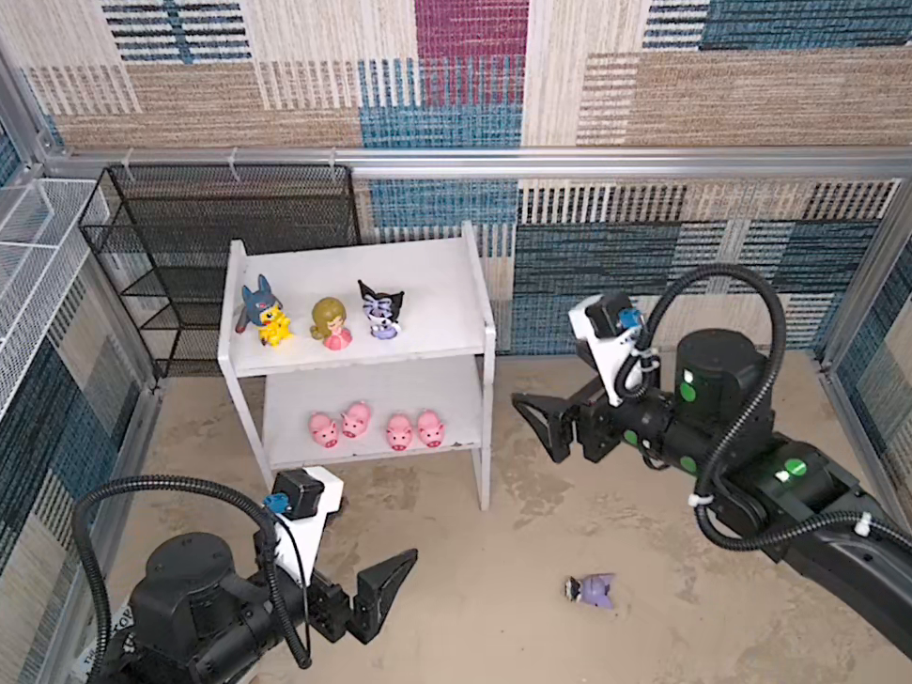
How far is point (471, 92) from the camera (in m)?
0.914
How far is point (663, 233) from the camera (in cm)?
109.7
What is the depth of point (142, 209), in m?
1.031
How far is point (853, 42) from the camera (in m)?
0.871
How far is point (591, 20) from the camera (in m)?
0.843
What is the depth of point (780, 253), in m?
1.121
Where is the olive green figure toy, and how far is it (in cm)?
(328, 312), 75.3 cm
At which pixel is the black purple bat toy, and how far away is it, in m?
(381, 308), 0.749 m
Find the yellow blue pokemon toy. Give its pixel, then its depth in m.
(262, 309), 0.749 m
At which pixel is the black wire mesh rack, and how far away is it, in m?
(166, 233), 1.064 m
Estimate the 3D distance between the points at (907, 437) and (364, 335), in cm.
83.8
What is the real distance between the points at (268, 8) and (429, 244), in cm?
32.0
